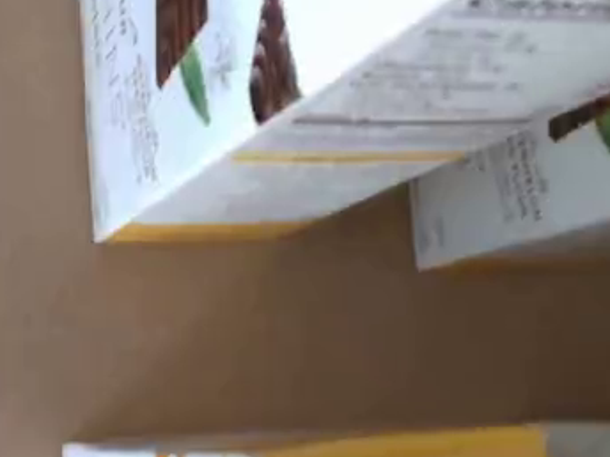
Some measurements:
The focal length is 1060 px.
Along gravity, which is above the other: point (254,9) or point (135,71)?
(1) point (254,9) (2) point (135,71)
(1)
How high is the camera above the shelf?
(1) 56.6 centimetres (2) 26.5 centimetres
(2)
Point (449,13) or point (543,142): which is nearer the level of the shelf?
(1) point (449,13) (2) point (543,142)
(2)
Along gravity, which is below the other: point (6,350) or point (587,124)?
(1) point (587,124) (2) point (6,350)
(2)
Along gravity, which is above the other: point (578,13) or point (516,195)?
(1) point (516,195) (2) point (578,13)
(2)
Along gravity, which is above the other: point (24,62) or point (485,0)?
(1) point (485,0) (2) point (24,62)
(1)
